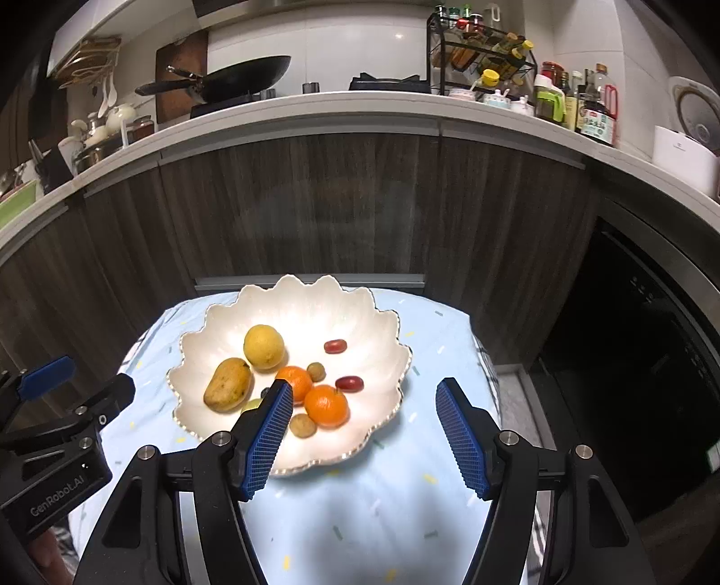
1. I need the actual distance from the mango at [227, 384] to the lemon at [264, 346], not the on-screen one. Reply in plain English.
A straight line from the mango at [227, 384] to the lemon at [264, 346] would be 0.064 m long.
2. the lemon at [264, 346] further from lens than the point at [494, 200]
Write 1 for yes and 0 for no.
0
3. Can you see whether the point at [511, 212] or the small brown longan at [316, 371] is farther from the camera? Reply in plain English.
Depth comparison of the point at [511, 212] and the small brown longan at [316, 371]: the farther is the point at [511, 212].
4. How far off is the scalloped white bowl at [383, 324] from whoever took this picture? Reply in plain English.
The camera is separated from the scalloped white bowl at [383, 324] by 0.340 m.
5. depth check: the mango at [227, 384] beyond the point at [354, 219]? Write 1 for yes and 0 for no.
0
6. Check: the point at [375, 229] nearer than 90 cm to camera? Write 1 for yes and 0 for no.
1
